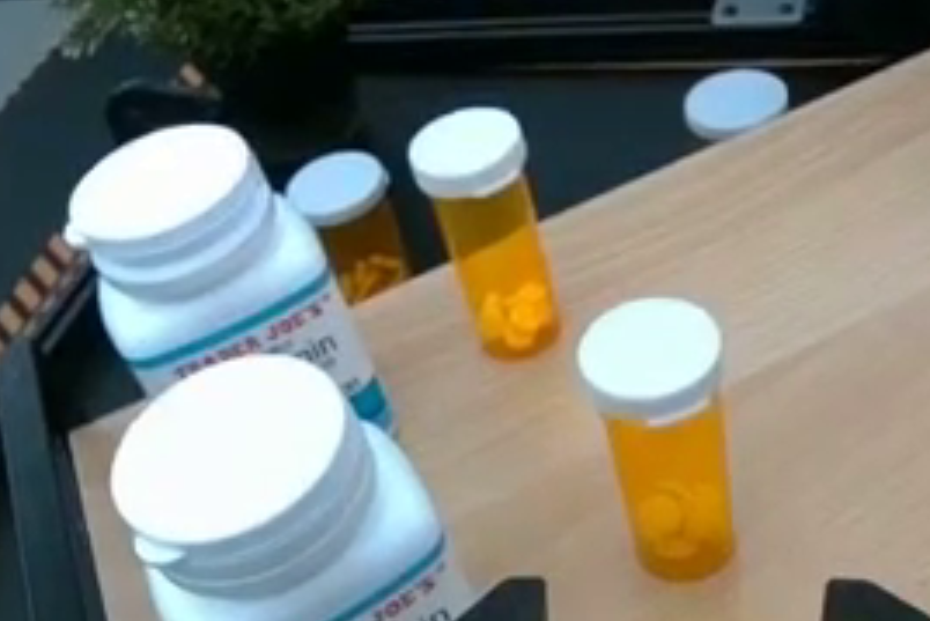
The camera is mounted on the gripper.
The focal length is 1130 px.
> Would the small round white bottle cap at (647, 359) be too wide for fingers opened to 1 centimeter? (Y/N)
Y
> Please say whether the white-capped bottle at (213, 293) appears left or right of the small round white bottle cap at (647, 359) in the photo.
left
